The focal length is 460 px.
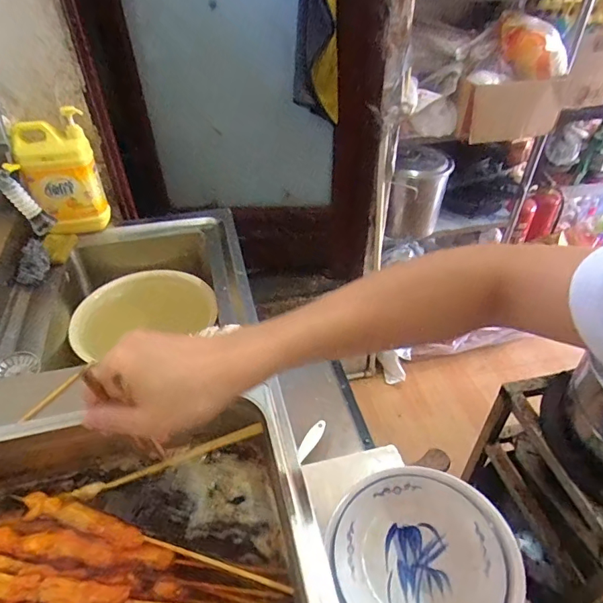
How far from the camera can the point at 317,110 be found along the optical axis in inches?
44.85

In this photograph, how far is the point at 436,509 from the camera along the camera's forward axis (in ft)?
1.441

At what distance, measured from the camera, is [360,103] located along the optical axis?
111.8 centimetres

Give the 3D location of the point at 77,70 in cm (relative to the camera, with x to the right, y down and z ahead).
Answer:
(-47.0, -48.4, 95.8)

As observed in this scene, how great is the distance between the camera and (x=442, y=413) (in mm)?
1514

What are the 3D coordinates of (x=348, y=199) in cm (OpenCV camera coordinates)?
(13.4, -29.1, 130.7)

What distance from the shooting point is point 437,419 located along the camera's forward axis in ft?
4.990

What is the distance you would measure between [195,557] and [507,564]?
0.892 ft

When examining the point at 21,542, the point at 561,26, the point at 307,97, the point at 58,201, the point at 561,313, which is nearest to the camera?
the point at 561,313

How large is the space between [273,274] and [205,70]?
62.6cm

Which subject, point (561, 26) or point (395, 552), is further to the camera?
point (561, 26)

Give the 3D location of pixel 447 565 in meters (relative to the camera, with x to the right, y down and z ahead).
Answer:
(0.131, 0.236, 0.409)

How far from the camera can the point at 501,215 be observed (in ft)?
5.615

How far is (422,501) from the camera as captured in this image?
0.445 metres

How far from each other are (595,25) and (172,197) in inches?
55.03

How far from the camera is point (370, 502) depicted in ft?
1.467

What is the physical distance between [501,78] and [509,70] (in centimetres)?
2.9

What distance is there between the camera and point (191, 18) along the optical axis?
4.097 ft

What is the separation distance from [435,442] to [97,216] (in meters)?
1.224

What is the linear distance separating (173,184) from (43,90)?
0.437m

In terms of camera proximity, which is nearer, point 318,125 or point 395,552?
point 395,552

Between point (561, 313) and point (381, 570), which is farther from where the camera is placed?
point (381, 570)

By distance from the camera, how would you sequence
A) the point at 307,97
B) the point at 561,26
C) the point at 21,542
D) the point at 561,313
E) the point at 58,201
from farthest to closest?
the point at 561,26 → the point at 307,97 → the point at 58,201 → the point at 21,542 → the point at 561,313
